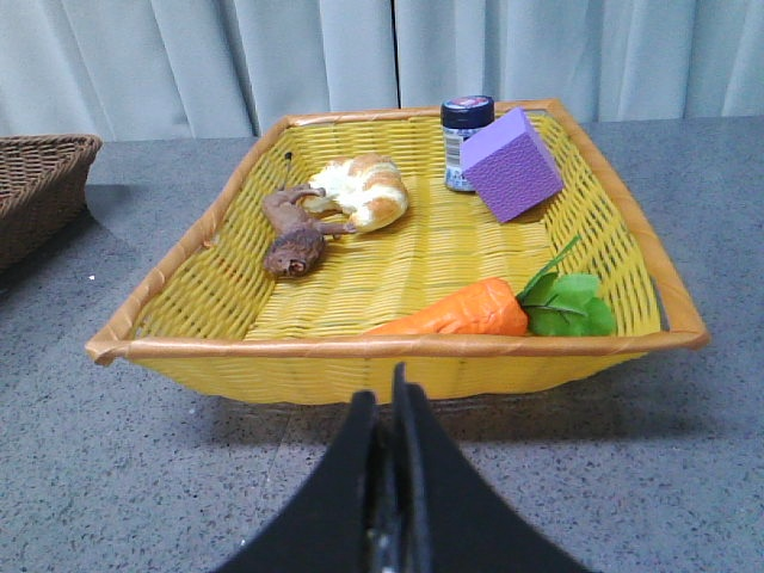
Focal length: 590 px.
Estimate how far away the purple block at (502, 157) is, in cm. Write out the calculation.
True span ≈ 7.7 cm
Edges: (484, 128), (533, 204)
Span in pixels = √((533 − 484)² + (204 − 128)²) = 90 px
Distance from the camera = focal length × true span ÷ span in pixels = 590 × 7.7 ÷ 90 = 50.5 cm
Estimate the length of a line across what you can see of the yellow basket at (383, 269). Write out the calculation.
True span ≈ 29.4 cm
Edges: (152, 270), (658, 239)
Span in pixels = √((658 − 152)² + (270 − 239)²) = 507 px
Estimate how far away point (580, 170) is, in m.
0.448
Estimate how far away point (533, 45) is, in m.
0.668
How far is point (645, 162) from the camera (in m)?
0.600
